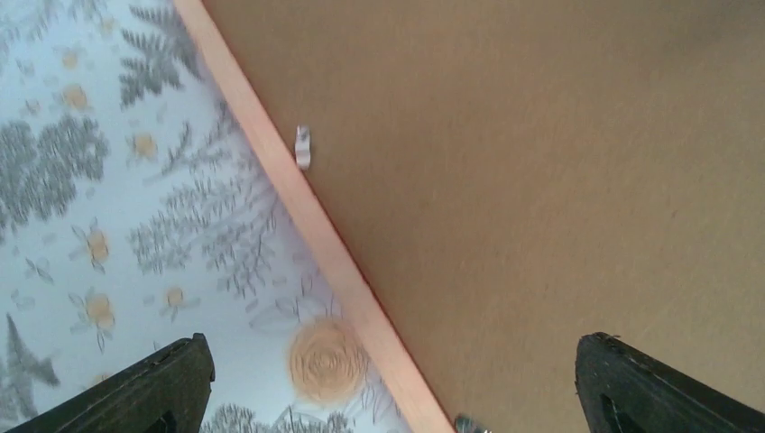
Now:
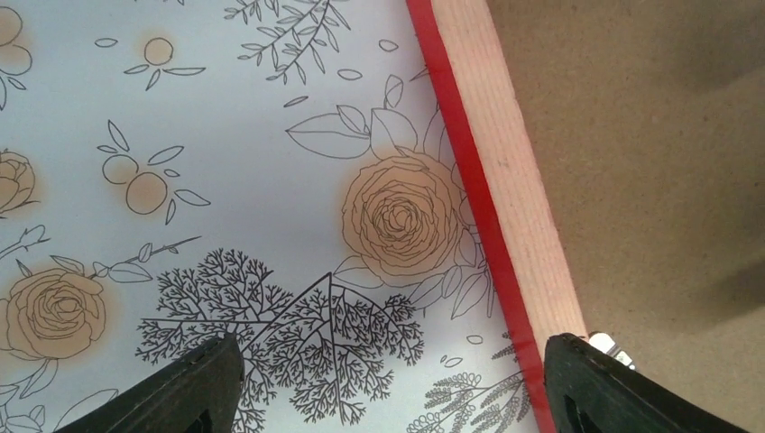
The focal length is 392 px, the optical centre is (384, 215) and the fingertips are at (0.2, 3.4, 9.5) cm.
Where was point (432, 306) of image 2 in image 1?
[358, 415]
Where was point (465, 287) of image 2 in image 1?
[378, 398]
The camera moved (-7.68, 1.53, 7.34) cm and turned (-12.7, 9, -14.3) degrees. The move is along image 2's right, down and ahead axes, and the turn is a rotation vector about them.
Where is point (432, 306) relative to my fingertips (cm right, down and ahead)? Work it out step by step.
In image 1: (358, 415)
Lens distortion: small
With the camera's turn undone = (358, 415) rotated by (12.7, -9, 14.3) degrees = (264, 301)
Parallax in x = 264 - 432 = -168 px
Pixels from centre = 264 - 384 = -120 px
Depth = (focal length * move right - pixels from centre * move ahead) / parallax = (392 * (-7.68) - (-120) * 7.34) / (-168) = (-3010.56 - (-880.8)) / (-168) = -2129.76 / (-168) = 12.7 cm
Right of the camera = (x - centre x) * depth / focal length = (432 - 384) * 12.7 / 392 = 1.6 cm
Down from the camera = (y - centre y) * depth / focal length = (306 - 215) * 12.7 / 392 = 2.9 cm
From the fingertips = (right, down, depth) - fingertips = (1.6, 2.9, 12.7) - (0.2, 3.4, 9.5) = (1.4, -0.5, 3.2) cm
Between the fingers? no
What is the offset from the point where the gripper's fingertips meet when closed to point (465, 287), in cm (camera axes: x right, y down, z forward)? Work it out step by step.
In image 1: (378, 398)
Lens distortion: small
With the camera's turn undone = (378, 398) rotated by (12.7, -9, 14.3) degrees = (286, 290)
Parallax in x = 286 - 465 = -179 px
Pixels from centre = 286 - 384 = -98 px
Depth = (focal length * move right - pixels from centre * move ahead) / parallax = (392 * (-7.68) - (-98) * 7.34) / (-179) = (-3010.56 - (-719.32)) / (-179) = -2291.24 / (-179) = 12.8 cm
Right of the camera = (x - centre x) * depth / focal length = (465 - 384) * 12.8 / 392 = 2.6 cm
Down from the camera = (y - centre y) * depth / focal length = (287 - 215) * 12.8 / 392 = 2.4 cm
From the fingertips = (right, down, depth) - fingertips = (2.6, 2.4, 12.8) - (0.2, 3.4, 9.5) = (2.4, -1.0, 3.3) cm
Between the fingers? no
